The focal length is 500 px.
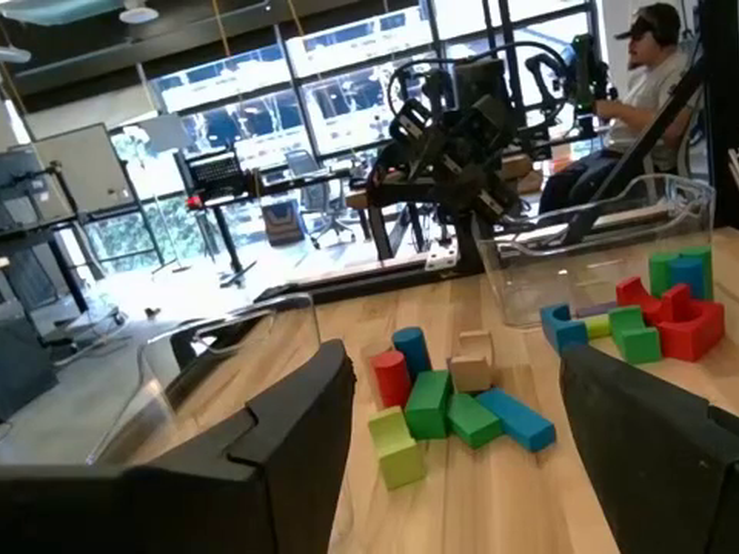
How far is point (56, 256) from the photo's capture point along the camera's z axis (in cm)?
421.4

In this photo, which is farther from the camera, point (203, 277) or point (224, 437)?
point (203, 277)

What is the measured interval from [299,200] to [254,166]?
562 millimetres

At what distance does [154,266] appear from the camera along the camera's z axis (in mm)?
4426

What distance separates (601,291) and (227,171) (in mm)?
4053

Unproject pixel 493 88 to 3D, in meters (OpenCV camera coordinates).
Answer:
(0.158, -0.240, 0.626)

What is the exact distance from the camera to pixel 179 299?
3.979 meters

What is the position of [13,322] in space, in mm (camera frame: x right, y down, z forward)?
(-2304, 295, 3409)

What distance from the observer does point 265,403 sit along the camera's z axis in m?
0.077

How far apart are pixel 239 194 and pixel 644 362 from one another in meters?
4.122

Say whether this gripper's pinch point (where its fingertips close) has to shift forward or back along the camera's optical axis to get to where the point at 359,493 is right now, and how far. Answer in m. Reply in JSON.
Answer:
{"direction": "forward", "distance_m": 0.266}

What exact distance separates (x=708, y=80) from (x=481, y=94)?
0.312 m

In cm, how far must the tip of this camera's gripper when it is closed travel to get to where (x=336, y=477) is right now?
3.5

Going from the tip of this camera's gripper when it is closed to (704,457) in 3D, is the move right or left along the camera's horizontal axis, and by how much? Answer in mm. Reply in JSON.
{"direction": "right", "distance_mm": 22}

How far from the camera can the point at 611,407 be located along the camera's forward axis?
8.0 centimetres

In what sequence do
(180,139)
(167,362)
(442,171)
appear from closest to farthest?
(442,171), (167,362), (180,139)

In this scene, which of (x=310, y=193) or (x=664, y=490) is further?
(x=310, y=193)

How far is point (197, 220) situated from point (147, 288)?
0.739 m

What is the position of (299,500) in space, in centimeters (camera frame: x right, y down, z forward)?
(-1.0, 3.2, 7.1)

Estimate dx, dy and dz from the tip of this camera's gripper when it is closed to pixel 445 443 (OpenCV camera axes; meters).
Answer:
(0.042, 0.114, 0.289)

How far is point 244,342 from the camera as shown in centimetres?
75.0

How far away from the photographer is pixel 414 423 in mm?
405

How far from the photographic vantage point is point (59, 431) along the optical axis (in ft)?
8.831

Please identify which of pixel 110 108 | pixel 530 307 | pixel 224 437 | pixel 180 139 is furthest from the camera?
pixel 110 108

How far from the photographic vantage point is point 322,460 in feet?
0.265

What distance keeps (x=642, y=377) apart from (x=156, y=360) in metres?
0.801
